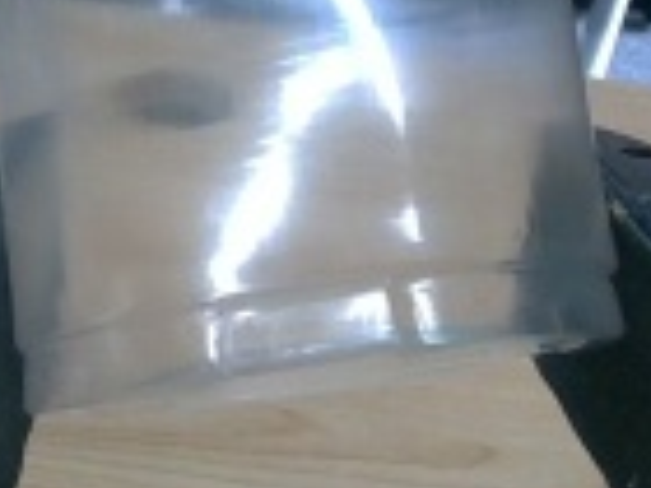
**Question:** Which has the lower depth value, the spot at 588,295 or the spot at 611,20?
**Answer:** The spot at 588,295.

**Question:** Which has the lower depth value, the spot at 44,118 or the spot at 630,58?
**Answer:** The spot at 44,118.

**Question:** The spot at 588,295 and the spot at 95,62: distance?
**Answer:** About 4.4 cm.

